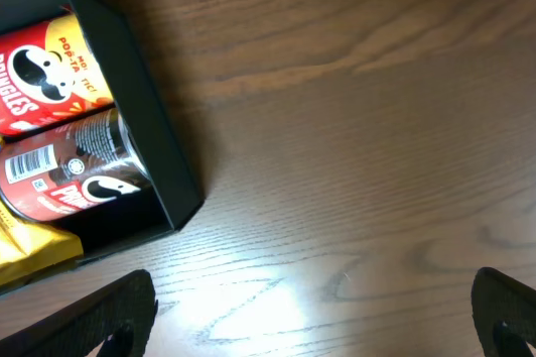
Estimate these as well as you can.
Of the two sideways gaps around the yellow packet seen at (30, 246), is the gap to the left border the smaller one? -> Yes
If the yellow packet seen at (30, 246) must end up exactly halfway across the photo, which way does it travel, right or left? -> Right
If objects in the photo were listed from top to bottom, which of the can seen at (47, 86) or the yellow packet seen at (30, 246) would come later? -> The yellow packet
